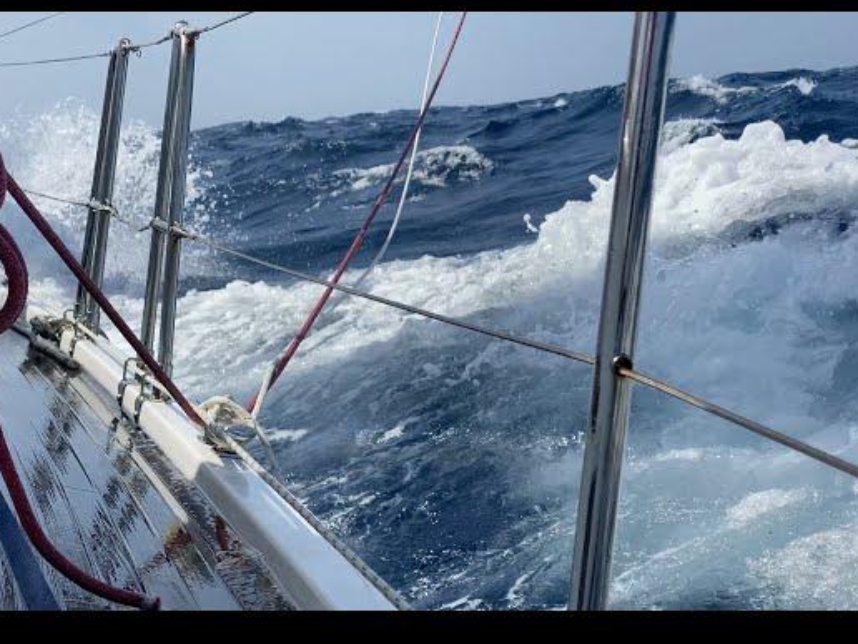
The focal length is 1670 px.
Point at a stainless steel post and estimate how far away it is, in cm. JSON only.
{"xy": [619, 307], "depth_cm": 117.3}
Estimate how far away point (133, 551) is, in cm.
148.2
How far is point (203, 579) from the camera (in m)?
1.44
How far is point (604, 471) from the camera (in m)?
1.19
